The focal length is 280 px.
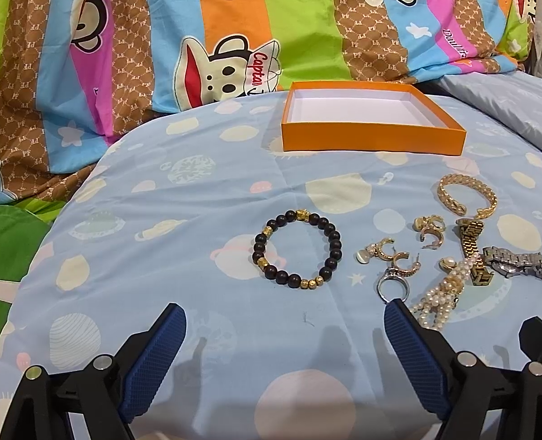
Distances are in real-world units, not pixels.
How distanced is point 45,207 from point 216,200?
43.1cm

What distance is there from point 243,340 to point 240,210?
110 mm

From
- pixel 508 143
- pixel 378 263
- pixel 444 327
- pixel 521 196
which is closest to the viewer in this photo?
pixel 444 327

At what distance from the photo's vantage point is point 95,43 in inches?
17.88

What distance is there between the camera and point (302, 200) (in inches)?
8.62

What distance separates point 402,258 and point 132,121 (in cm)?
53.7

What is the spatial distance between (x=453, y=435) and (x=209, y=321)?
0.14 metres

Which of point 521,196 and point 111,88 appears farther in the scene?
point 111,88

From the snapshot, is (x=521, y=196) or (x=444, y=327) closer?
(x=444, y=327)

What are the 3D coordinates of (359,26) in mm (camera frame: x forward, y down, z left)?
(478, -427, -187)

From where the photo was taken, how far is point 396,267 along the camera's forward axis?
6.32 inches

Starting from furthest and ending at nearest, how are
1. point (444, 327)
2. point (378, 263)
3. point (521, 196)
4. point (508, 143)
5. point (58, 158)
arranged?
point (58, 158)
point (508, 143)
point (521, 196)
point (378, 263)
point (444, 327)

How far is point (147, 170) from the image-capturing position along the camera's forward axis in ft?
0.98

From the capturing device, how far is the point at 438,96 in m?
0.44

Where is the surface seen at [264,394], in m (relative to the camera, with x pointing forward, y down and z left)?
(0.116, 0.085, 0.004)

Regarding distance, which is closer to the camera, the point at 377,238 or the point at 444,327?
the point at 444,327

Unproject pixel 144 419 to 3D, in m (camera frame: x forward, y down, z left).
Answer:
(0.105, 0.103, 0.067)

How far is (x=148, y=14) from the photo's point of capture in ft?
1.40

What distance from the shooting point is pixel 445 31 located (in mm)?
490

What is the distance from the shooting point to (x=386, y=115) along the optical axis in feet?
1.17

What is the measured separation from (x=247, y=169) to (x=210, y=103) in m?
0.30

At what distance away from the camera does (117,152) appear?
366 millimetres

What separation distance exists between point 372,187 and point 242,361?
170mm
